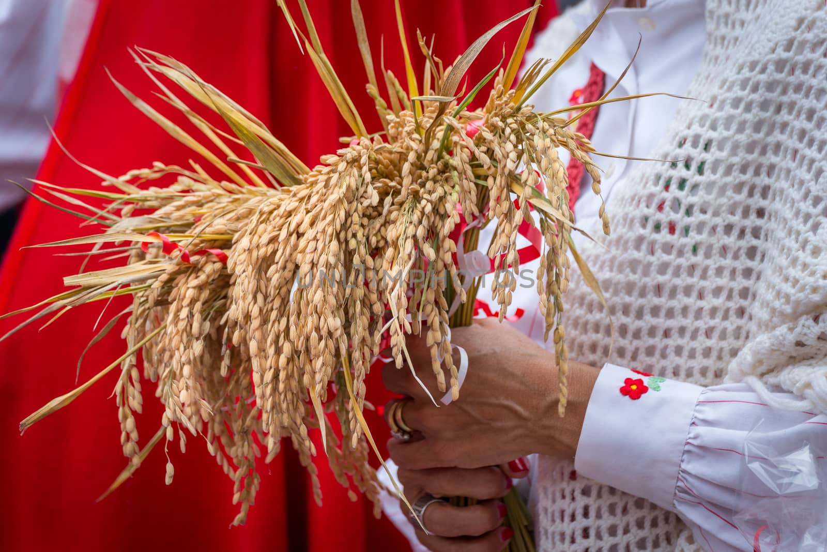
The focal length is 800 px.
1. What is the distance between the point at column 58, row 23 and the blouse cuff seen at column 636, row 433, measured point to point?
0.604 m.
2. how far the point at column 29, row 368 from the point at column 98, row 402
0.059 m.
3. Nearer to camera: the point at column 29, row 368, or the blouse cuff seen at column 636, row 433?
The blouse cuff seen at column 636, row 433.
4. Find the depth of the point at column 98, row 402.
0.639 m.
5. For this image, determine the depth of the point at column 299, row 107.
0.701 m.
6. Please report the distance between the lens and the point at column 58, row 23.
0.721 m.
